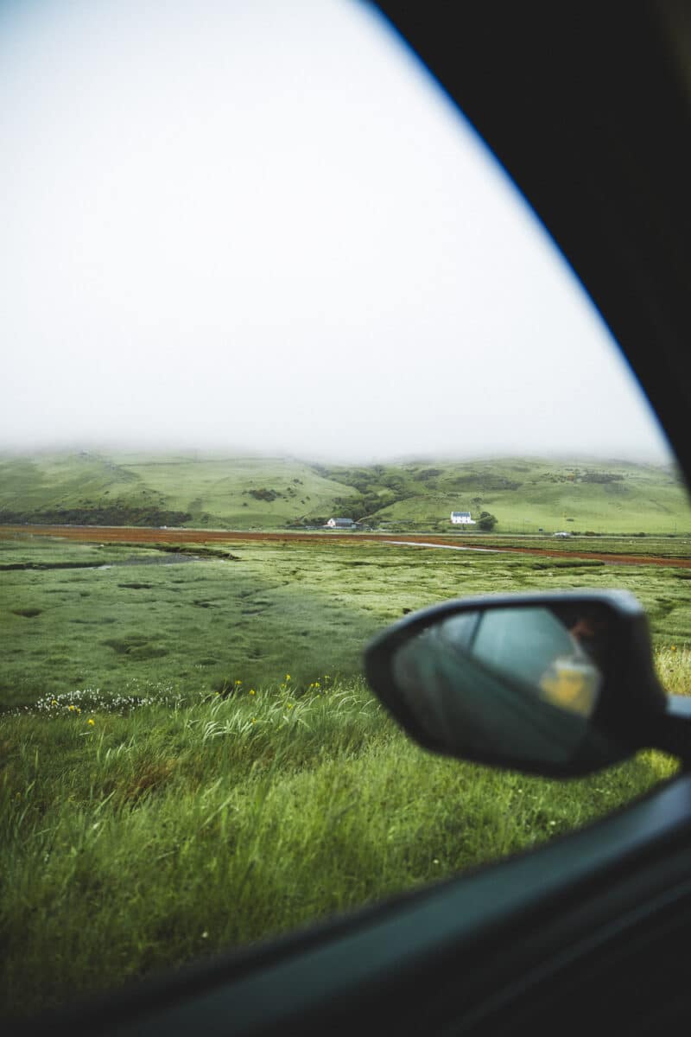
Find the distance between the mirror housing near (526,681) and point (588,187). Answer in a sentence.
From the mirror housing near (526,681) to point (588,187) it is 36.7 cm.
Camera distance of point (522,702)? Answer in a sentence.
Point (522,702) has a depth from the camera of 47.8 cm.
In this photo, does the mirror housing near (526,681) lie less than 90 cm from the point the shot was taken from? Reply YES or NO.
YES
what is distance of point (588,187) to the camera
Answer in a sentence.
Point (588,187) has a depth from the camera of 47.0 cm.
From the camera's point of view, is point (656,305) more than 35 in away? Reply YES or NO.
NO
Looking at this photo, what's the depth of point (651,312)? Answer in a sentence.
Point (651,312) sits 48.2 cm from the camera.
